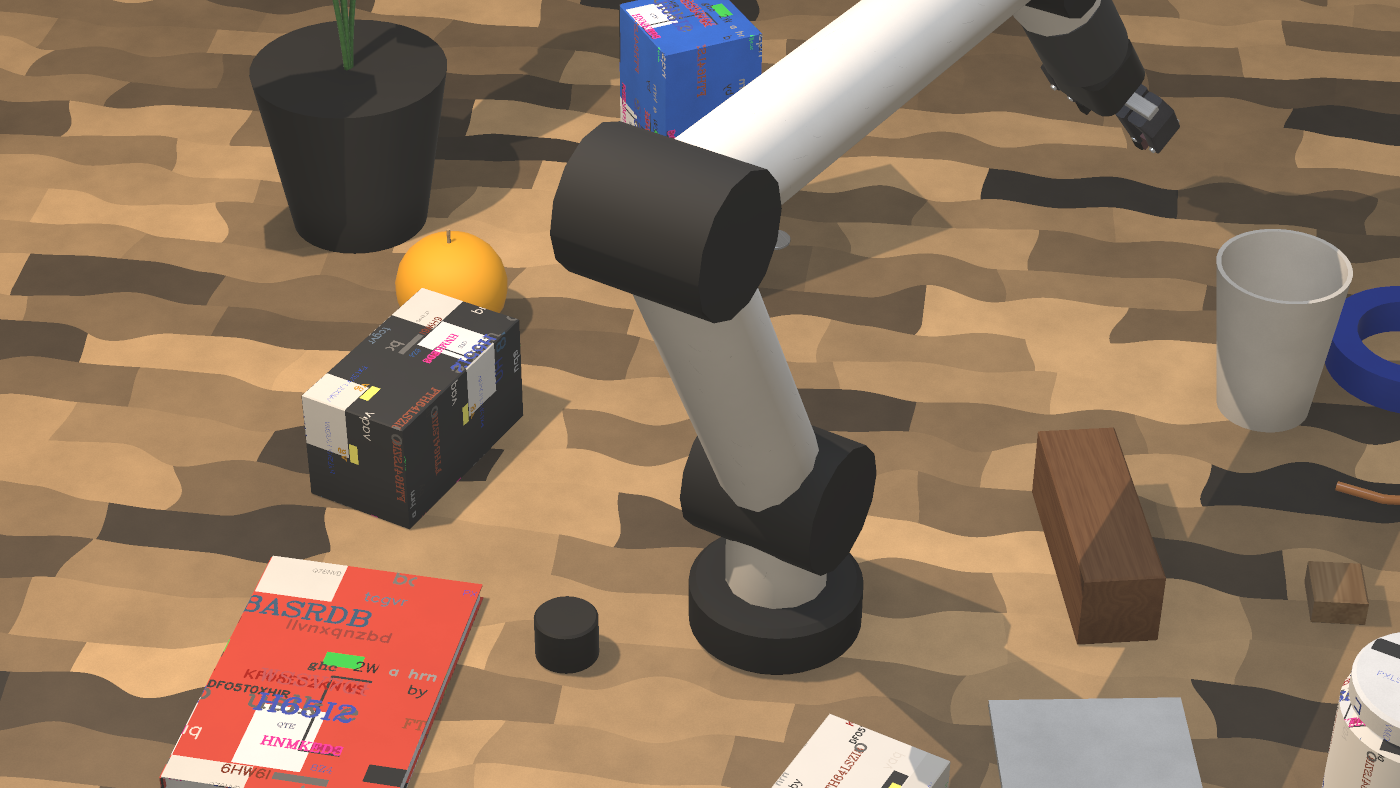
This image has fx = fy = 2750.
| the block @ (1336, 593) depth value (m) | 1.60 |
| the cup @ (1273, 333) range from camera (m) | 1.69 |
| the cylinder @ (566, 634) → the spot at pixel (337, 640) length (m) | 0.13 |
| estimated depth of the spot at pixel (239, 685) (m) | 1.54 |
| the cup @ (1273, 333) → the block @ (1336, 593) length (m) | 0.18 |
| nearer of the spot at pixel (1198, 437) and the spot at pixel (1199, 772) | spot at pixel (1199, 772) |
